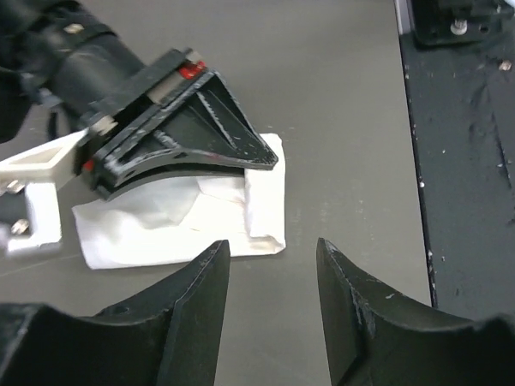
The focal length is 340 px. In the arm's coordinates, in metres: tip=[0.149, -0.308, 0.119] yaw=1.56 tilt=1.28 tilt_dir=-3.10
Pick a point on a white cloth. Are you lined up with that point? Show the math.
White cloth: at (164, 222)
Going straight down, the gripper lands at: (295, 287)
Gap right in the image ≈ -0.105 m
Gap up in the image ≈ 0.053 m
Image right, in the arm's axes = (cos(yaw), sin(yaw)) = (cos(1.56), sin(1.56)) = (0.011, 1.000)
Image up, in the arm's axes = (-sin(yaw), cos(yaw)) = (-1.000, 0.011)
Move = gap right × image right + gap up × image up = -0.105 × (0.011, 1.000) + 0.053 × (-1.000, 0.011) = (-0.054, -0.104) m
Target = tip + move = (0.149, -0.308) + (-0.054, -0.104) = (0.095, -0.412) m
Distance to move = √((-0.054)² + (-0.104)²) = 0.117 m
Lined up (within 0.02 m)? 0.117 ≥ 0.02, so no
